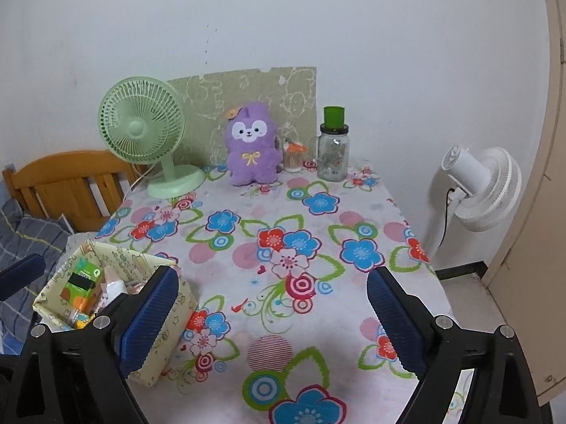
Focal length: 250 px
Question: After a 90-degree counterclockwise rotation of the image, is the white fan near x=478, y=186 positioned below or above the green desk fan near x=140, y=113?
Answer: Above

Question: In photo terms, if a rope tied to the white fan near x=478, y=186 is pulled leftwards, does the white fan near x=478, y=186 move toward the centre or away from the centre?
Answer: Toward the centre

Question: If a scanner bar swept this photo starting at its right side, which would it pass over sooner, the purple plush toy or the green desk fan near x=140, y=113?
Answer: The purple plush toy

